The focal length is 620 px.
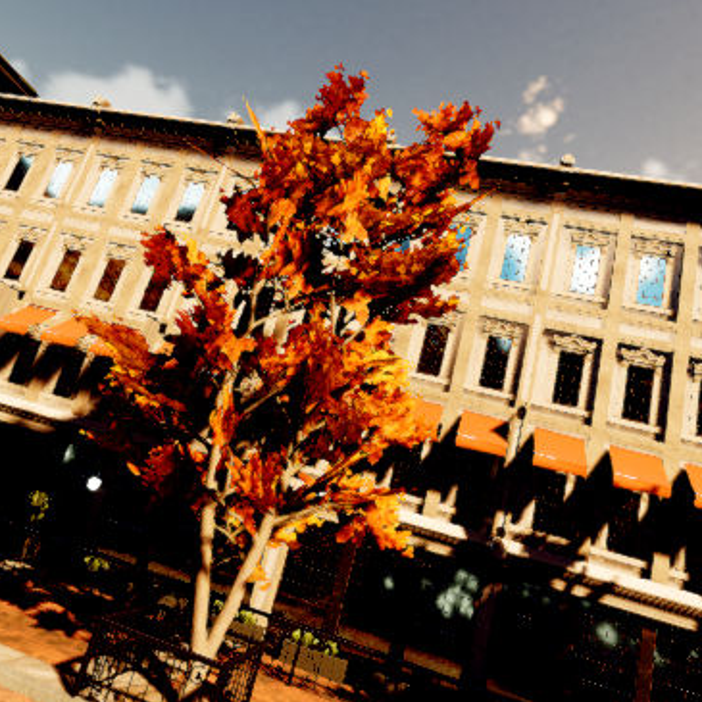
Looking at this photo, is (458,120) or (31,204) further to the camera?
(31,204)

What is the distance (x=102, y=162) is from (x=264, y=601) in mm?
14383

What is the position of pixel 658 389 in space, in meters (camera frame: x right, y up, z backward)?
(7.39, -0.85, -15.21)

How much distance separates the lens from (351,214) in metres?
9.89

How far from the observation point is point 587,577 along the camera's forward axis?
14028 mm

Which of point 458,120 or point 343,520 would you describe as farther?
point 458,120

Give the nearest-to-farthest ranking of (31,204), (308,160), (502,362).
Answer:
(308,160) < (502,362) < (31,204)

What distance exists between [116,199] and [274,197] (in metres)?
12.3

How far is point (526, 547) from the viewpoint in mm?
14459

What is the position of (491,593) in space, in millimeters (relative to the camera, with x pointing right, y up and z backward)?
(3121, -5336, -14484)

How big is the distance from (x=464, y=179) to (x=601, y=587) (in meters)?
9.29

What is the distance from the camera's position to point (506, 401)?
51.4 feet

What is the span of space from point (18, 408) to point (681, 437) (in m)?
17.2

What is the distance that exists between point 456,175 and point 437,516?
822 cm

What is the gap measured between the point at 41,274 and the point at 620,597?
18.0 metres

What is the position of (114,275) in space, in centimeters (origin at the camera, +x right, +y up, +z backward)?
(-727, 235, -1854)

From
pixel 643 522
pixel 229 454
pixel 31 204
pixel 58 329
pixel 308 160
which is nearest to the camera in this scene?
pixel 229 454

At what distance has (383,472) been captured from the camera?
15692 mm

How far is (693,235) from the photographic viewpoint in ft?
52.3

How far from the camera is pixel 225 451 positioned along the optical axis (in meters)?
9.28

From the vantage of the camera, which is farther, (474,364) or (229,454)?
(474,364)

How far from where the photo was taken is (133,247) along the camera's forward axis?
18.6 meters

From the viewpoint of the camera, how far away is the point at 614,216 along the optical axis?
16.5 metres
